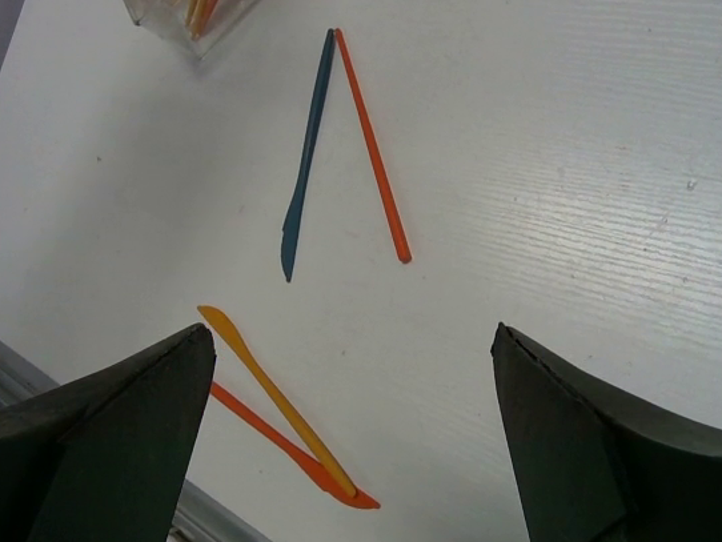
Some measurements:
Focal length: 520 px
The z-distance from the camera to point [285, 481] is 0.345m.
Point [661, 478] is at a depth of 0.062m.
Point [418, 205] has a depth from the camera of 0.332m.
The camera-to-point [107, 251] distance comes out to 0.479m.
